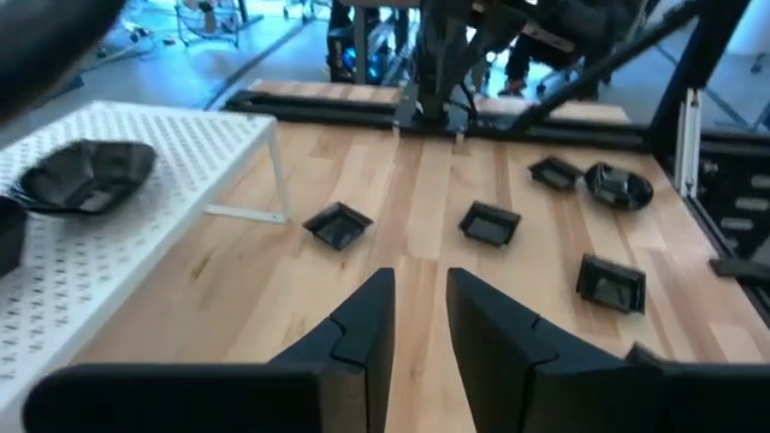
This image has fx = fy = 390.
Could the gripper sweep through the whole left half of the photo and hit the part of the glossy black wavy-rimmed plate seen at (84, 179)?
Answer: yes
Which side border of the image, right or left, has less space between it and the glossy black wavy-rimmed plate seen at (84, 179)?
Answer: left
